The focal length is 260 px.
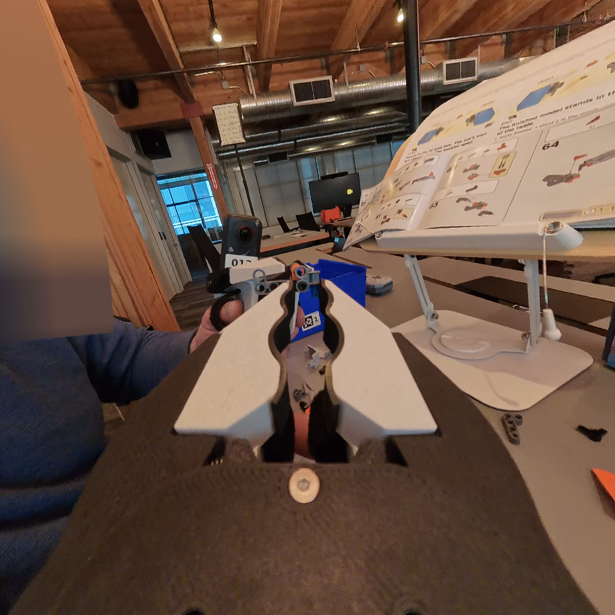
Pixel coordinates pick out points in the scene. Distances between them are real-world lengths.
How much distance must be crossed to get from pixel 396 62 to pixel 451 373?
6139 mm

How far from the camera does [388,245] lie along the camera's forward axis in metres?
0.371

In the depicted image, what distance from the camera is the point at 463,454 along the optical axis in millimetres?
58

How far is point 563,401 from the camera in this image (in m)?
0.265

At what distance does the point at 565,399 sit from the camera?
0.266 metres

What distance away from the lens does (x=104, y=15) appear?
275.4cm

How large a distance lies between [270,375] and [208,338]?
2.9 centimetres

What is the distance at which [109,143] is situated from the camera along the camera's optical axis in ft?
11.677

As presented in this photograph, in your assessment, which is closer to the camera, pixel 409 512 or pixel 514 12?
pixel 409 512

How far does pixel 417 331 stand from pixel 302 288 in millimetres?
355

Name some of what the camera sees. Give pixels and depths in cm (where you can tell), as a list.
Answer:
- white stand (499, 366): 32.5 cm
- blue bin (342, 282)

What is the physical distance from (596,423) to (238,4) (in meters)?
4.729

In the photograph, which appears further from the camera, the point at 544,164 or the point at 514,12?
the point at 514,12

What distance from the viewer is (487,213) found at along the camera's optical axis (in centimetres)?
27.0

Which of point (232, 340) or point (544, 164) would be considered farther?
point (544, 164)

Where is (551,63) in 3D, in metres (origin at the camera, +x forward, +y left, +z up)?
(0.304, -0.288, 0.288)

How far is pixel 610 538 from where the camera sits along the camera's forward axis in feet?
0.543

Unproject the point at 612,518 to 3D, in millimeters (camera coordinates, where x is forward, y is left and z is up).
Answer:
(174, -206, -142)
